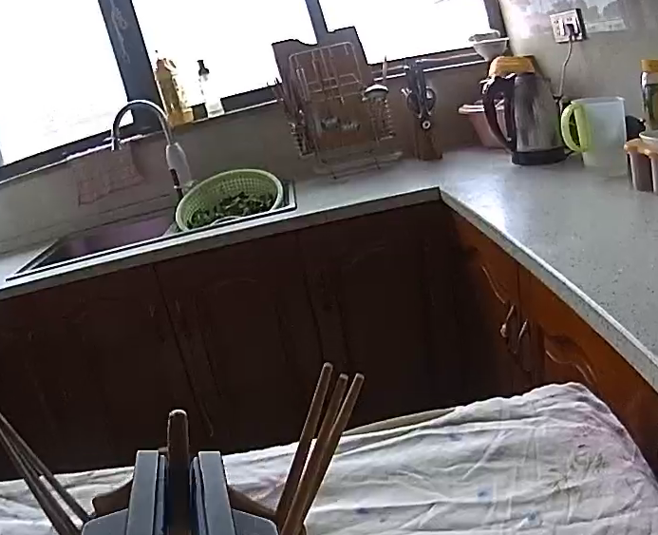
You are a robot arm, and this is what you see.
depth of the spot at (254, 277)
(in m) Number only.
1.410
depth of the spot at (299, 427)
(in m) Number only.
1.555
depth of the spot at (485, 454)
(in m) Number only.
0.521
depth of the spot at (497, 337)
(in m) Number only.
1.142
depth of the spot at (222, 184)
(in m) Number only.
1.718
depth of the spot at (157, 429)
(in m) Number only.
1.529
